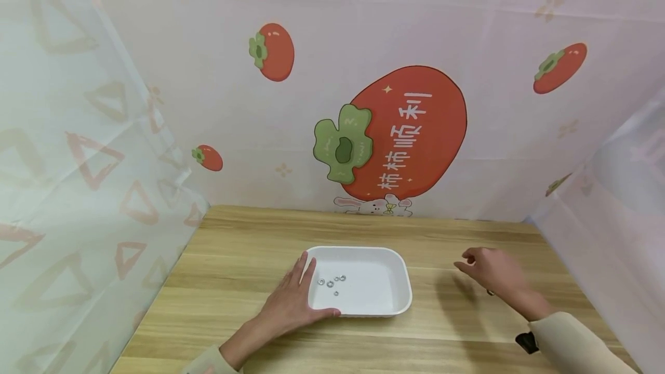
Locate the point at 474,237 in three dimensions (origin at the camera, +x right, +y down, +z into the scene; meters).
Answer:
(0.394, 0.166, 0.712)

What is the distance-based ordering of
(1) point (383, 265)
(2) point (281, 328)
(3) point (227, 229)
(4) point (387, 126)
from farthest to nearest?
(3) point (227, 229) → (1) point (383, 265) → (4) point (387, 126) → (2) point (281, 328)

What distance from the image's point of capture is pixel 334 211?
0.76 m

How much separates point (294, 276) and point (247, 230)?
0.24 metres

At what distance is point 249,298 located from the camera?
1.786ft

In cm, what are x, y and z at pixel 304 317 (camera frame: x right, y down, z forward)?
(-6.1, 25.8, 43.5)

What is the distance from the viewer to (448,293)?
0.57 m

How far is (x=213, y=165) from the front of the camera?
2.002 ft

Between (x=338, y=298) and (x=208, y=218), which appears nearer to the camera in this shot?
(x=338, y=298)

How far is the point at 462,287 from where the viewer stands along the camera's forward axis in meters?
0.58

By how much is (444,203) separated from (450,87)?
375 mm

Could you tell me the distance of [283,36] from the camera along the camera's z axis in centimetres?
38.1

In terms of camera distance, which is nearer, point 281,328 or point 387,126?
point 281,328

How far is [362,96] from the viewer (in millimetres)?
461

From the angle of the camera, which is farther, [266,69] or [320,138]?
[320,138]

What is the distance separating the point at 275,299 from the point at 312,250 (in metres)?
0.15

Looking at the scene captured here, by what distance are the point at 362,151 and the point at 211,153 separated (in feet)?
1.17

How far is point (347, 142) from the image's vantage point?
0.54 m

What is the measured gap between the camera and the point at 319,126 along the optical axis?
51.9 cm

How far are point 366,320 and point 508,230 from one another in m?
0.53

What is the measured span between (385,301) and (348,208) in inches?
11.94

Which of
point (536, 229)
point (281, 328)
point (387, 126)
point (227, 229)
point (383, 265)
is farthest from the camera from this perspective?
point (536, 229)

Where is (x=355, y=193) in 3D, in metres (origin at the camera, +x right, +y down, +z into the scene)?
(0.047, 0.021, 0.674)
